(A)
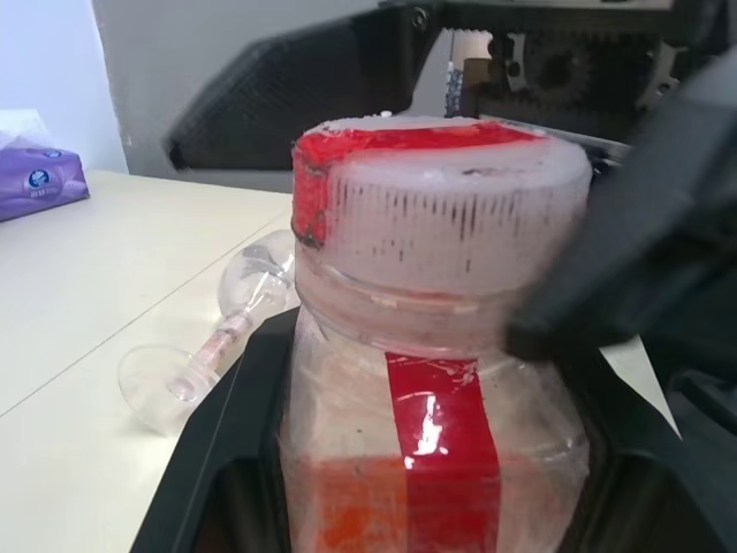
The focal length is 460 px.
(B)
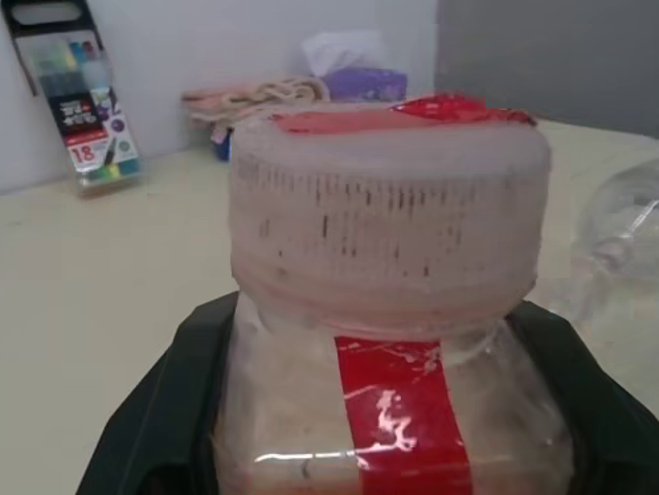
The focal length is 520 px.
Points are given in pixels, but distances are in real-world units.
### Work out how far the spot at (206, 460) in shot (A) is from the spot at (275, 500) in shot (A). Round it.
The 3D distance between the spot at (206, 460) in shot (A) and the spot at (275, 500) in shot (A) comes to 1 centimeter.

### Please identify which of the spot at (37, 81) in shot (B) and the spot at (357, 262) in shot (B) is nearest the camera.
Looking at the spot at (37, 81) in shot (B) and the spot at (357, 262) in shot (B), what sits nearer the lens is the spot at (357, 262) in shot (B).

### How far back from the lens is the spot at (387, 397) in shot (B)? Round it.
Seen from the camera, the spot at (387, 397) in shot (B) lies at a depth of 6 centimeters.

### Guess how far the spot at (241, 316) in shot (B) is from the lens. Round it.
The range from the camera to the spot at (241, 316) in shot (B) is 7 centimeters.

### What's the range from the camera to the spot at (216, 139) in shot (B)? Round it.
The camera is separated from the spot at (216, 139) in shot (B) by 56 centimeters.

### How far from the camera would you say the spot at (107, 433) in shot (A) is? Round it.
Along the camera's viewing axis, the spot at (107, 433) in shot (A) is 25 centimeters out.

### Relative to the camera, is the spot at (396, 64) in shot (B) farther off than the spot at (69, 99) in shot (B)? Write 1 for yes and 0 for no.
1

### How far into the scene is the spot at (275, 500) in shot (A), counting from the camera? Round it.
The scene depth at the spot at (275, 500) in shot (A) is 6 centimeters.

